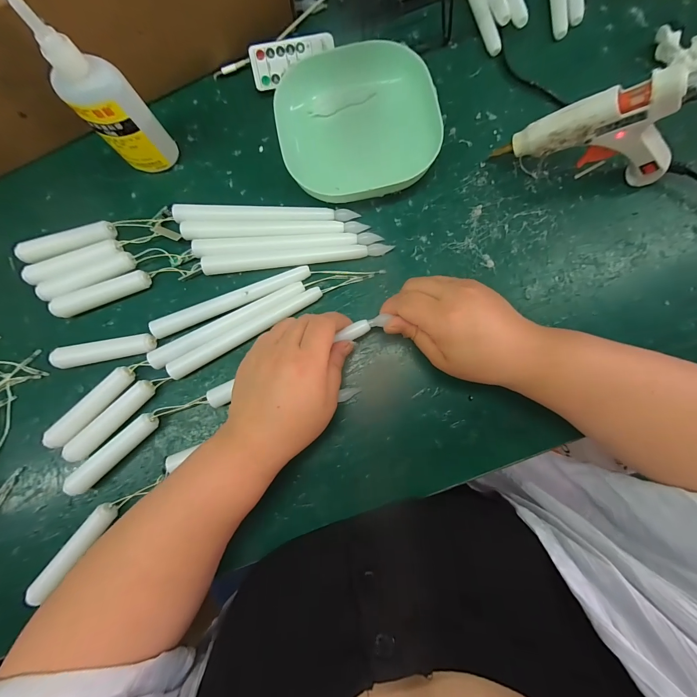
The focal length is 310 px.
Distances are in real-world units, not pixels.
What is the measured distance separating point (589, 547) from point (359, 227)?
11.79 inches

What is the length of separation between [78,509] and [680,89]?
0.560 metres

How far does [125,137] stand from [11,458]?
0.314 metres

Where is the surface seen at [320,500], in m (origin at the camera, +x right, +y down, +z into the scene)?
(-0.024, 0.131, 0.270)

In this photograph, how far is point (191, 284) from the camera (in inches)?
11.94

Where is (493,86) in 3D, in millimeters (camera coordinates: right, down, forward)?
(145, -262, 314)

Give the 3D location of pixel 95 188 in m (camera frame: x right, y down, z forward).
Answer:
(-0.262, -0.165, 0.325)

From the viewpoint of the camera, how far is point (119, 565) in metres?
0.219

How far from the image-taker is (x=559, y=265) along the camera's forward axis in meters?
0.287

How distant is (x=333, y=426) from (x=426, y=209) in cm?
22.1

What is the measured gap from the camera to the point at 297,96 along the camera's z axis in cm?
29.9

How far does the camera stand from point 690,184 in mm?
287

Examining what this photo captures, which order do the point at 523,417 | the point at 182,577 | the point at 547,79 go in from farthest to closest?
the point at 547,79 → the point at 523,417 → the point at 182,577

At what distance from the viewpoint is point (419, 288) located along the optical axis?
0.241 meters

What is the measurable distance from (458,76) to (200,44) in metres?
0.261

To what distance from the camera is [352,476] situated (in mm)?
273

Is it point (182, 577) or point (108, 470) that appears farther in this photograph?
point (108, 470)

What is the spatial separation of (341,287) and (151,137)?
220mm

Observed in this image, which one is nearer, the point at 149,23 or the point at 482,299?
the point at 482,299

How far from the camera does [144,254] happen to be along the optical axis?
307 mm

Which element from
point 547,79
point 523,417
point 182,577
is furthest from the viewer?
point 547,79

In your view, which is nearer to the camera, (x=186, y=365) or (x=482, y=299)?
(x=482, y=299)

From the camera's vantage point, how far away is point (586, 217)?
0.290 metres
